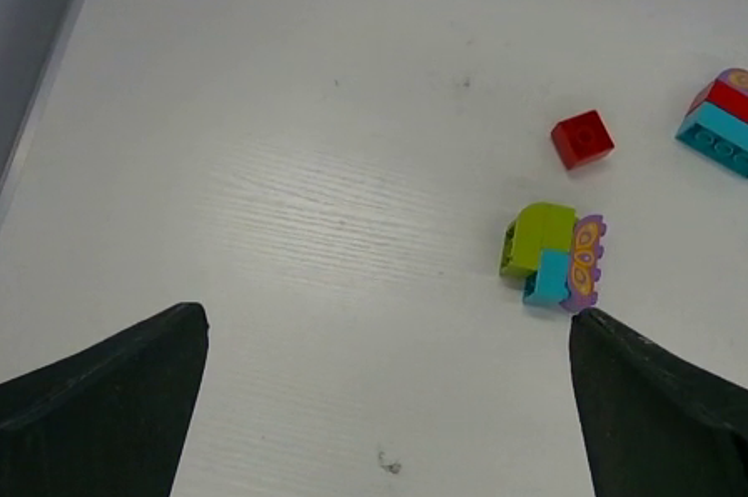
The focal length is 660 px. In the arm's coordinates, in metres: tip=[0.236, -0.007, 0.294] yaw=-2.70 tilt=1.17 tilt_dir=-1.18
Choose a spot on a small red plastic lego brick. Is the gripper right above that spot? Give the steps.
Small red plastic lego brick: pixel (583, 142)
Spot straight below the gripper: (352, 394)
Gap right in the image ≈ 0.155 m
Gap up in the image ≈ 0.171 m
Image right, in the arm's axes = (cos(yaw), sin(yaw)) = (cos(-2.70), sin(-2.70)) = (-0.904, -0.427)
Image up, in the arm's axes = (-sin(yaw), cos(yaw)) = (0.427, -0.904)
Move = gap right × image right + gap up × image up = 0.155 × (-0.904, -0.427) + 0.171 × (0.427, -0.904) = (-0.067, -0.221) m
Target = tip + move = (0.236, -0.007) + (-0.067, -0.221) = (0.169, -0.228) m
Distance to move = √((-0.067)² + (-0.221)²) = 0.231 m
Lined up (within 0.02 m)? 0.231 ≥ 0.02, so no
